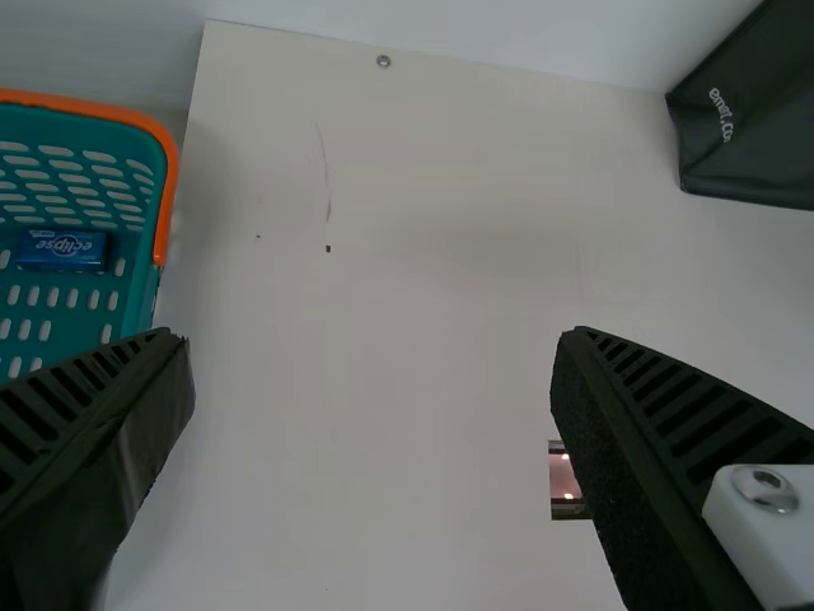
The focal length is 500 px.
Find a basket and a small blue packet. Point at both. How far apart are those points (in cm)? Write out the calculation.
Basket: at (143, 140), depth ≈ 37.0 cm
Small blue packet: at (60, 251), depth ≈ 49.2 cm
Difference across the image ≈ 16.5 cm
Depth difference = 49.2 - 37.0 = 12.2 cm
Total distance = sqrt(difference across the image^2 + depth difference^2) = sqrt(16.5^2 + 12.2^2) = 20.5 cm
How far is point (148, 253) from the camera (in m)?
0.324
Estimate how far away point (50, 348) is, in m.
0.483
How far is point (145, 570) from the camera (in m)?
0.324
